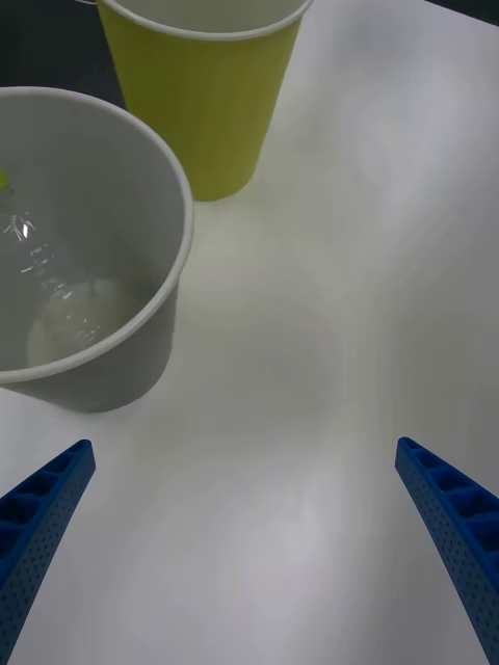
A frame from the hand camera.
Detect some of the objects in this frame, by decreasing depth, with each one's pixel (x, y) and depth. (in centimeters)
clear plastic bottle: [62, 309]; 45.6 cm
yellow paper cup: [207, 76]; 35.3 cm
gray paper cup: [120, 200]; 35.1 cm

